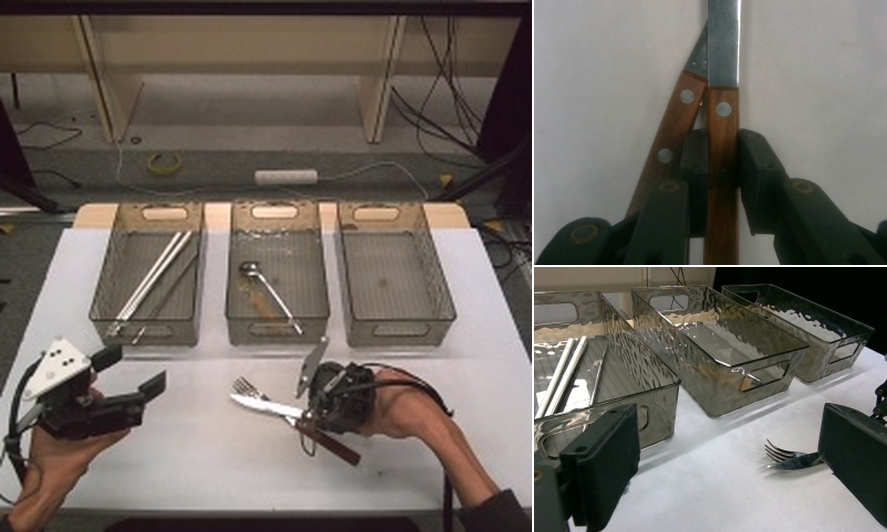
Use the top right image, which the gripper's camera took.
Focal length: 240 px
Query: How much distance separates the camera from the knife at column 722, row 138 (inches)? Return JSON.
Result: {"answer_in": 3.5}
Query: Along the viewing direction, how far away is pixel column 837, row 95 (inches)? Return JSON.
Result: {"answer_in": 4.6}
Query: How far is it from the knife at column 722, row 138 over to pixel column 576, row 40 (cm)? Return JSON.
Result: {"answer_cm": 8.2}
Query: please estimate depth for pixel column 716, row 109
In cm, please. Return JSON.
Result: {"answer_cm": 8.7}
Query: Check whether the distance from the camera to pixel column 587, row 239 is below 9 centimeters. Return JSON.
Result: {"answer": true}
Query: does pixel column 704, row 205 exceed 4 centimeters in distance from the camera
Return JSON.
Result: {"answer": true}
